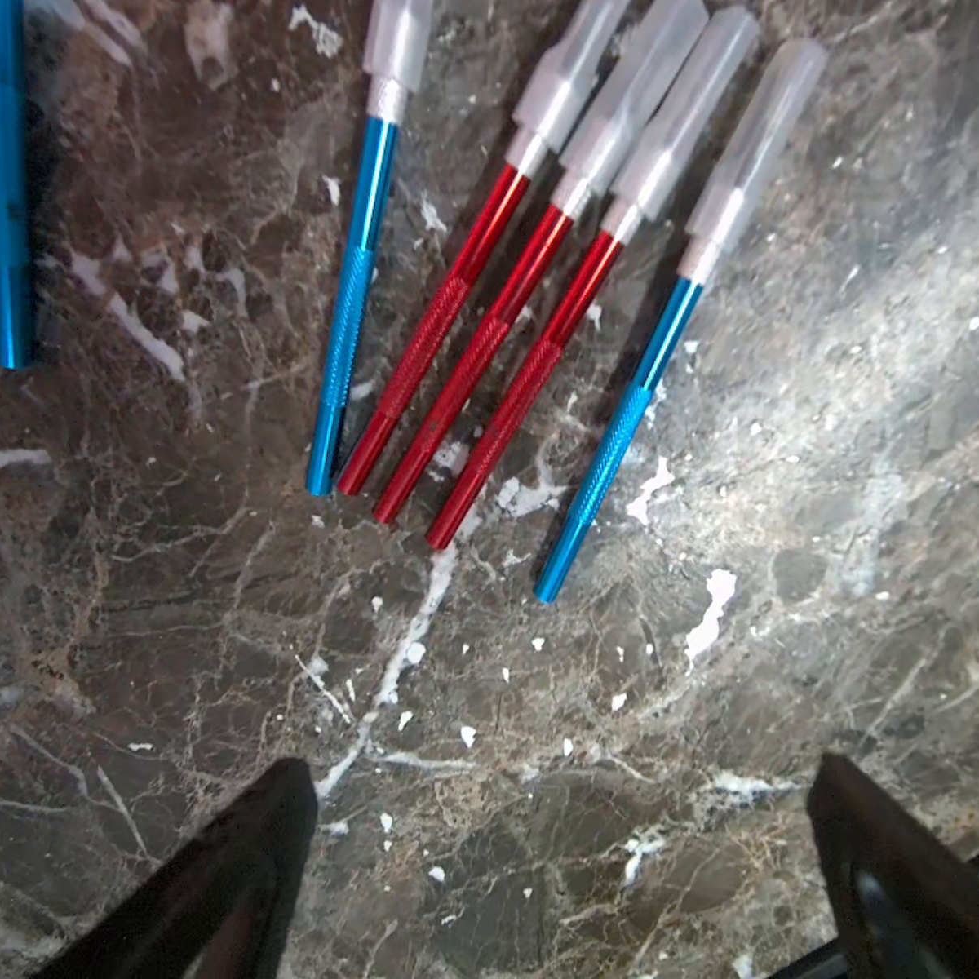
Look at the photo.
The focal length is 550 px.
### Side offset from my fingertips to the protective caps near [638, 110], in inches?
Right 0.7 inches

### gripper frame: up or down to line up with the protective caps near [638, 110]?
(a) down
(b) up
(b)

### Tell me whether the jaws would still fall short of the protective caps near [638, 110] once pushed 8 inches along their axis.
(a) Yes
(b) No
(b)

